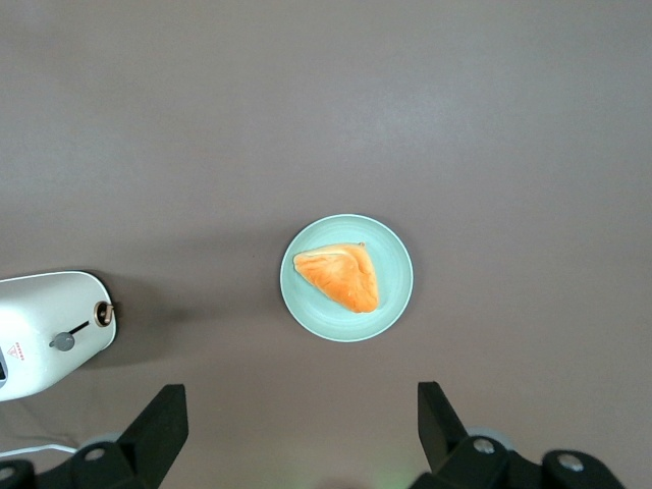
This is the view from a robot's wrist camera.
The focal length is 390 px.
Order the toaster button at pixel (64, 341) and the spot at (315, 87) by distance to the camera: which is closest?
toaster button at pixel (64, 341)
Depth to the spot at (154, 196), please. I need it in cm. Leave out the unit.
59.6
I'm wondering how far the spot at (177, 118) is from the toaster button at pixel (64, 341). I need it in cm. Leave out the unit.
33.7
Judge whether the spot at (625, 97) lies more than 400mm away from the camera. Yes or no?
yes
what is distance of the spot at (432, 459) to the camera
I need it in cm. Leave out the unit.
12.0
